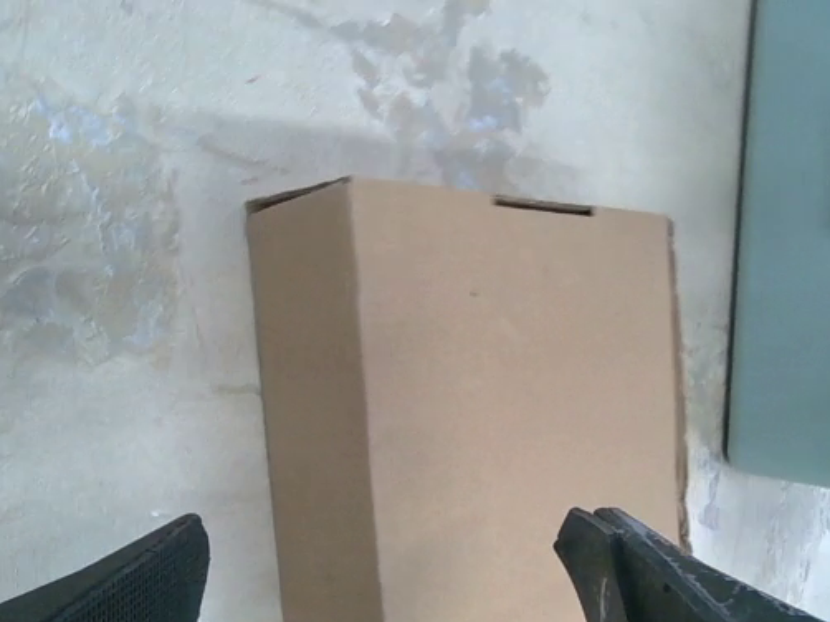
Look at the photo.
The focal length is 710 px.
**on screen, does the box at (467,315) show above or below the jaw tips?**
Above

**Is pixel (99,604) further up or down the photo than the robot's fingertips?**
Down

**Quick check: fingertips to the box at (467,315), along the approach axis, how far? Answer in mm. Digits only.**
96

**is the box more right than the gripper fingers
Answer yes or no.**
Yes

